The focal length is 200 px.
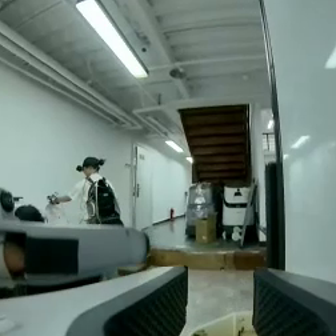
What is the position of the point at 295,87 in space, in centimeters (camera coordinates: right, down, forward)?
(9.8, -6.7, 13.3)

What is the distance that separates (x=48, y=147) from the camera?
2397 mm

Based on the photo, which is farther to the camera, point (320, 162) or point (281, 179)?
point (281, 179)

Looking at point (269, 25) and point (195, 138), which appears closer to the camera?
point (269, 25)

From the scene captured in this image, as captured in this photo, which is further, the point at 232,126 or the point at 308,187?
the point at 232,126

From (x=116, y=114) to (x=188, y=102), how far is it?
112.1 centimetres

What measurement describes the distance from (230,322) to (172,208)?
363.9 centimetres

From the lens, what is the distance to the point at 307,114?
4.46 inches

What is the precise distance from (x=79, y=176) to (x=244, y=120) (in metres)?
2.762

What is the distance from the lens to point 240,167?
3.467m

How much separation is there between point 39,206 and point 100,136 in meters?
1.441

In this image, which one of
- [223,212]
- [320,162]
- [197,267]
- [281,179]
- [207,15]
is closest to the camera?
[320,162]

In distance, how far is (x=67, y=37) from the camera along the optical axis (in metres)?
1.964

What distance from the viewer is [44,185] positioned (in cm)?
231.1

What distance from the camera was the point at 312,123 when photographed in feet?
0.345

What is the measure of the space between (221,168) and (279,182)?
3.480 m

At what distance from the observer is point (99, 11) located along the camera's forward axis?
1321mm

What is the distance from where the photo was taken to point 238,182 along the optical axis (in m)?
3.251

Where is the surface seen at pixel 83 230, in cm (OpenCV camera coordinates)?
(-5.1, 3.5, 11.7)

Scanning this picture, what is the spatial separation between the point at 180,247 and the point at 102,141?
6.650ft

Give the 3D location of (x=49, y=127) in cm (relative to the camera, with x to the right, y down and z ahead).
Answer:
(-145.6, -49.2, 242.1)

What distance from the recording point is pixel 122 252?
126mm

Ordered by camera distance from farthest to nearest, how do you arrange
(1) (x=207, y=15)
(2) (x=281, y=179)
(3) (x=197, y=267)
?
(3) (x=197, y=267) > (1) (x=207, y=15) > (2) (x=281, y=179)
